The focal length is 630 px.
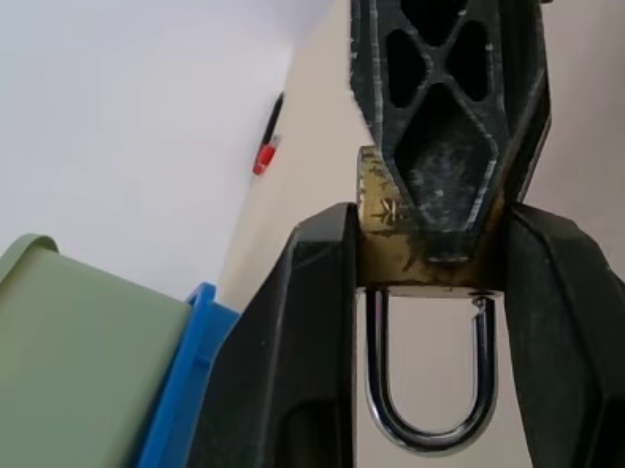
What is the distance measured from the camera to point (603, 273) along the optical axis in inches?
2.76

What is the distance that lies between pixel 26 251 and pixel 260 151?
13.33 inches

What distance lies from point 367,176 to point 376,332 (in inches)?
0.90

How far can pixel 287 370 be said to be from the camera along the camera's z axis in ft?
0.209

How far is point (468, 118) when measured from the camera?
0.084 meters

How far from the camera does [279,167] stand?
0.686 m

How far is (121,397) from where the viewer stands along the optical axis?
1.447 ft

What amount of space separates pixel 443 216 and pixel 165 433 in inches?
14.95

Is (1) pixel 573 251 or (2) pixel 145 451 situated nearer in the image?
(1) pixel 573 251

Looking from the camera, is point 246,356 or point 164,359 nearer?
point 246,356

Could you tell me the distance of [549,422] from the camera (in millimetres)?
72

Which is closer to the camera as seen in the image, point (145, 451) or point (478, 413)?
point (478, 413)

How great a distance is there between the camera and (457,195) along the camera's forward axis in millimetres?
85

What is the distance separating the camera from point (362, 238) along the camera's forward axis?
87 millimetres

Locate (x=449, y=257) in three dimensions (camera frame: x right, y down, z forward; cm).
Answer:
(1.8, 0.3, 8.3)

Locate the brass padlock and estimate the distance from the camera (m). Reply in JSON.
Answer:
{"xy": [402, 238], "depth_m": 0.085}

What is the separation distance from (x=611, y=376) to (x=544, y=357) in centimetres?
1.2

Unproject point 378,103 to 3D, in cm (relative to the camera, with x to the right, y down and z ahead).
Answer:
(0.9, -1.8, 8.6)
